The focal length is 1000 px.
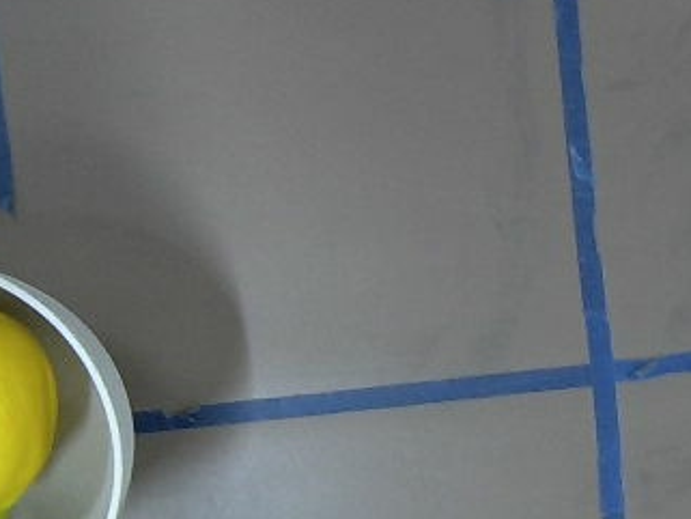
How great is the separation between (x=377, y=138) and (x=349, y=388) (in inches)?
4.19

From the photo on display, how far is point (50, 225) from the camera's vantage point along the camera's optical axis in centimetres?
44.1

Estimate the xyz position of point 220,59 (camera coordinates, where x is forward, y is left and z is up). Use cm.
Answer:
(42.6, 5.1, 8.2)

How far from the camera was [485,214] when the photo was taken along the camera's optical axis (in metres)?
0.416

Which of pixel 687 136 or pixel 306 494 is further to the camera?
pixel 306 494

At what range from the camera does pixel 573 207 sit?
0.412 meters

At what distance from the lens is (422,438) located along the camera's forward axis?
42.7 cm

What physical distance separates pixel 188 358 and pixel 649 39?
23.5 cm

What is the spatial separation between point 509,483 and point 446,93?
16.7 centimetres

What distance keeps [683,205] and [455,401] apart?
126 mm

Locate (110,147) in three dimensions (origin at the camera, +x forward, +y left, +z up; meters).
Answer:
(0.435, 0.098, 0.047)

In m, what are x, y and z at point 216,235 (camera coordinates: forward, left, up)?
(0.432, 0.054, 0.010)

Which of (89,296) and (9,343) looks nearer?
(9,343)

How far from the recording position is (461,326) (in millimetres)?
421

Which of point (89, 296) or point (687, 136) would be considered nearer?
point (687, 136)

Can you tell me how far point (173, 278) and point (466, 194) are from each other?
12.9cm

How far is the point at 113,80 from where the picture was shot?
43.3cm

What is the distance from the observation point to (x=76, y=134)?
436mm

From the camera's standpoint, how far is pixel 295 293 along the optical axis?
16.90 inches

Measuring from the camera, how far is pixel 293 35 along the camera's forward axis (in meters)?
0.422

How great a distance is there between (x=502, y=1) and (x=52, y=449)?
0.271 meters
